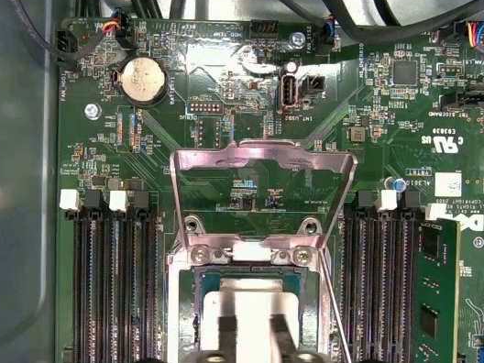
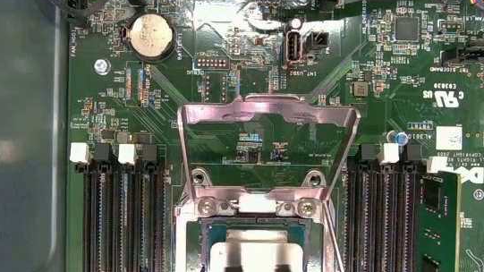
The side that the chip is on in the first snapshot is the right.
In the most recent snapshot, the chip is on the right.
